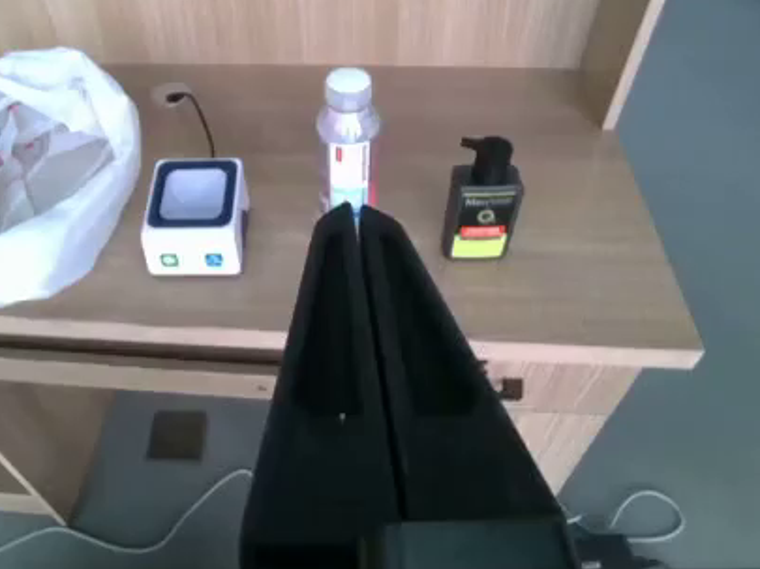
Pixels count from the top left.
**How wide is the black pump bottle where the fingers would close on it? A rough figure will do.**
About 3 inches.

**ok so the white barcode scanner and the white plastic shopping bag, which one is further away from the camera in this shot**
The white plastic shopping bag is more distant.

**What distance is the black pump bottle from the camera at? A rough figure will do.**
The camera is 23 inches from the black pump bottle.

